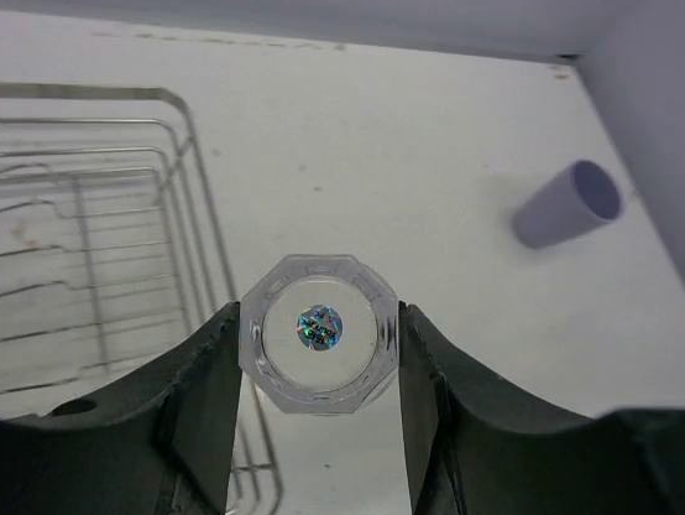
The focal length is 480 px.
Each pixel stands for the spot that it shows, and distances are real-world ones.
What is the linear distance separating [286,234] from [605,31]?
0.691 meters

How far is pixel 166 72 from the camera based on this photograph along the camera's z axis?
0.494 metres

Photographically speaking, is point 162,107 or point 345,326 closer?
point 345,326

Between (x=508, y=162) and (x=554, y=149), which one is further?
(x=554, y=149)

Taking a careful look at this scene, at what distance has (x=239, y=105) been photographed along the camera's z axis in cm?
51.2

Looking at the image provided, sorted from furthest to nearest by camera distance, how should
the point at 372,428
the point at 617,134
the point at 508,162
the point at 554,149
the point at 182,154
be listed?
the point at 617,134 > the point at 554,149 > the point at 508,162 > the point at 182,154 > the point at 372,428

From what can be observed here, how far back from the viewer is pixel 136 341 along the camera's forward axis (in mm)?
384

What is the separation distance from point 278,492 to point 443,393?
13.38 inches

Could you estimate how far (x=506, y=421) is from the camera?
0.221 feet

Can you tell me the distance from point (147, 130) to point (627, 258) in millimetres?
632

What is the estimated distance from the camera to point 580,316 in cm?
58.4

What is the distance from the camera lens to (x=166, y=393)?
82mm

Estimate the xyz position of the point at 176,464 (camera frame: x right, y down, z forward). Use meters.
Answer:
(-0.029, 0.036, 0.083)

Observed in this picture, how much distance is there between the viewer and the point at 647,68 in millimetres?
753

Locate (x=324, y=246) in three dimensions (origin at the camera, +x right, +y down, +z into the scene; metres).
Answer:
(-0.018, -0.010, 0.483)

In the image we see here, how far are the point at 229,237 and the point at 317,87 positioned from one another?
22.7 cm

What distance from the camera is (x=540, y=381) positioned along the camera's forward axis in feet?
1.711

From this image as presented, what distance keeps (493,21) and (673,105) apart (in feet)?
1.010

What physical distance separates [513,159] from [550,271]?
0.163m

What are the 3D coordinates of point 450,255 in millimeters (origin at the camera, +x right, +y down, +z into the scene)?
(122, -2, 542)

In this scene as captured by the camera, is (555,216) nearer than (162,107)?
No

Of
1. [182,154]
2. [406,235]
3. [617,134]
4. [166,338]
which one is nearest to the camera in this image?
[166,338]

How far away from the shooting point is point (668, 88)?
2.389 feet
